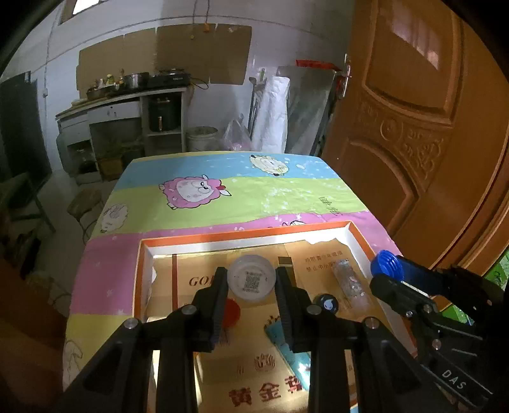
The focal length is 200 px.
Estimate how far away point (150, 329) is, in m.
0.07
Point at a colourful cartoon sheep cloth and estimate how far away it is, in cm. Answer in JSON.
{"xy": [195, 192], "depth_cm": 33.9}
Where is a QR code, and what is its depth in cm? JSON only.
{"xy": [251, 283], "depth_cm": 11.5}
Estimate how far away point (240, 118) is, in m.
1.25
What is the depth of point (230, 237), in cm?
23.8
